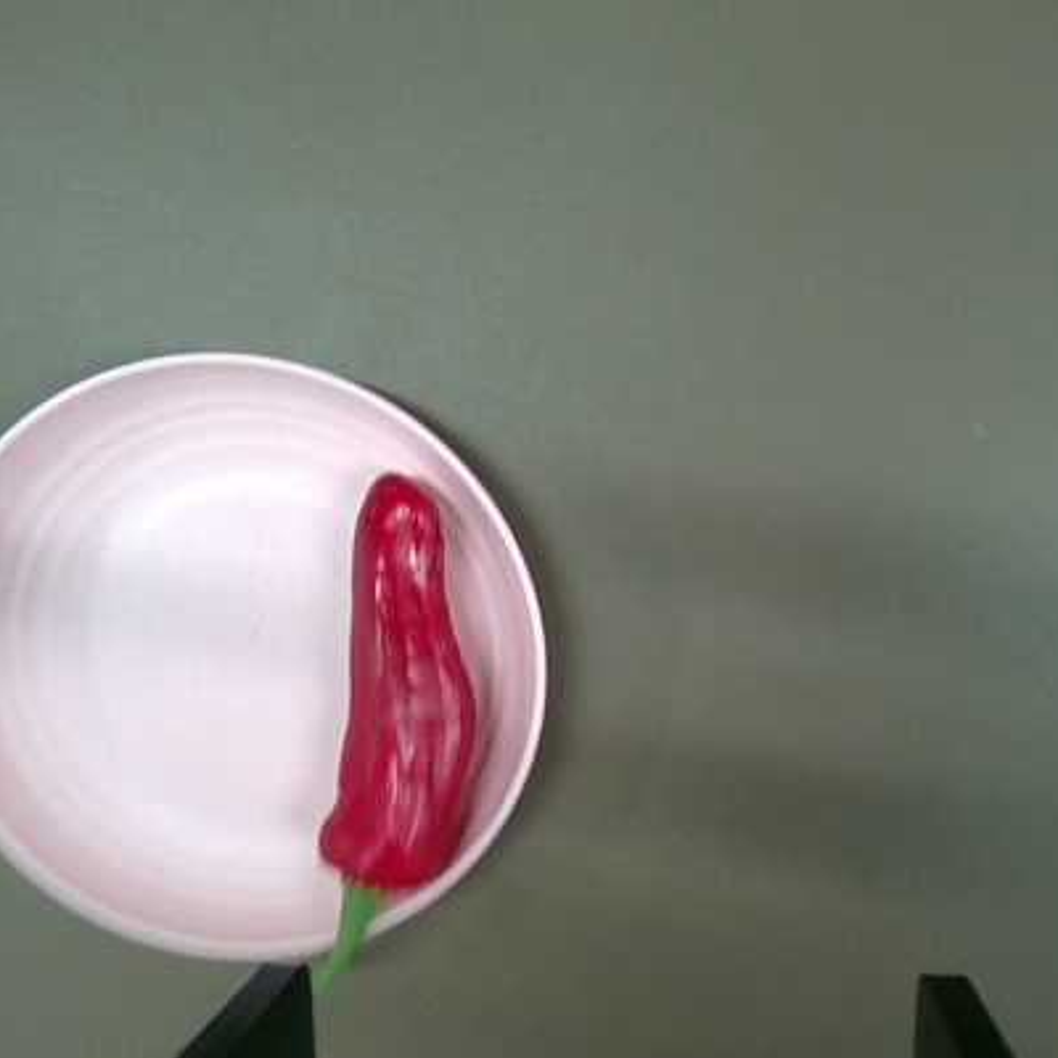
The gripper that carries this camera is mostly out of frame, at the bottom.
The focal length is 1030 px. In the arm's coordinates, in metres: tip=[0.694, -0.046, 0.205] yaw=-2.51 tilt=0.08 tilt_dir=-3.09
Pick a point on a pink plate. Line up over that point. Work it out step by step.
Pink plate: pixel (93, 665)
Where the gripper would land: (612, 743)
Error right in the image ~ -0.177 m
Error up in the image ~ 0.034 m
Image right, in the arm's axes = (cos(yaw), sin(yaw)) = (cos(-2.51), sin(-2.51)) = (-0.807, -0.590)
Image up, in the arm's axes = (-sin(yaw), cos(yaw)) = (0.590, -0.807)
Move = error right * image right + error up * image up = -0.177 * (-0.807, -0.590) + 0.034 * (0.590, -0.807) = (0.163, 0.077) m
New position = tip + move = (0.694, -0.046) + (0.163, 0.077) = (0.857, 0.031) m
Distance to move = sqrt(0.163**2 + 0.077**2) = 0.180 m
Lined up already (within 0.02 m)? 0.180 >= 0.02, so no
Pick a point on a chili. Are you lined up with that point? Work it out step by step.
Chili: pixel (403, 689)
Where the gripper would land: (612, 743)
Error right in the image ~ -0.065 m
Error up in the image ~ 0.029 m
Image right, in the arm's axes = (cos(yaw), sin(yaw)) = (cos(-2.51), sin(-2.51)) = (-0.807, -0.590)
Image up, in the arm's axes = (-sin(yaw), cos(yaw)) = (0.590, -0.807)
Move = error right * image right + error up * image up = -0.065 * (-0.807, -0.590) + 0.029 * (0.590, -0.807) = (0.070, 0.015) m
New position = tip + move = (0.694, -0.046) + (0.070, 0.015) = (0.764, -0.031) m
Distance to move = sqrt(0.070**2 + 0.015**2) = 0.072 m
Lined up (within 0.02 m)? 0.072 >= 0.02, so no
